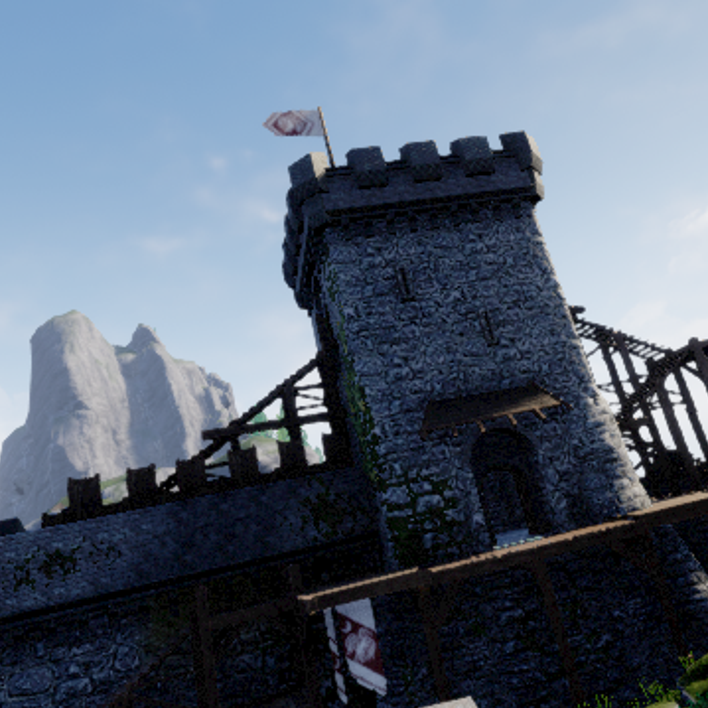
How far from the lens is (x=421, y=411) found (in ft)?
82.5

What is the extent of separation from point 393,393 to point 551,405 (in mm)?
6235

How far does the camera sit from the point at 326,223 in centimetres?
2655

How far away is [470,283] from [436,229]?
2.83m

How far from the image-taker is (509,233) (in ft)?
91.8

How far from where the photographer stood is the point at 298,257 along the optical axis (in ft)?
108

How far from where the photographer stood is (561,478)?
82.5 ft

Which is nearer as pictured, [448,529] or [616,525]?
[616,525]

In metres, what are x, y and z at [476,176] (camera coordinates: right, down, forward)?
(5.60, -8.17, 28.05)

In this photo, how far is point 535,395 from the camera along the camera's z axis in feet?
84.1

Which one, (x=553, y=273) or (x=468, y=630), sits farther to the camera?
(x=553, y=273)

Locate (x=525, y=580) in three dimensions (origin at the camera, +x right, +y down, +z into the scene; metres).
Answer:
(6.13, 7.93, 23.45)

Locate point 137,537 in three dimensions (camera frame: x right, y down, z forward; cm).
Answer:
(-786, 652, 2379)

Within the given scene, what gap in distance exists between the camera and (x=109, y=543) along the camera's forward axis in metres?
23.5

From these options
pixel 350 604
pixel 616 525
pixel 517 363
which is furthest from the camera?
pixel 517 363

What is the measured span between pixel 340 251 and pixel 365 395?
6.26 m

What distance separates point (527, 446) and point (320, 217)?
41.6 ft

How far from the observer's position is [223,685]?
23550 mm

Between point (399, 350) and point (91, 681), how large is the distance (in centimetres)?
1580

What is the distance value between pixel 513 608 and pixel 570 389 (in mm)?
8713

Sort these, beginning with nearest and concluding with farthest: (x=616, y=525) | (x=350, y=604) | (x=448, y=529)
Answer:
(x=350, y=604) → (x=616, y=525) → (x=448, y=529)

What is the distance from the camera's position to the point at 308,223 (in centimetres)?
2730
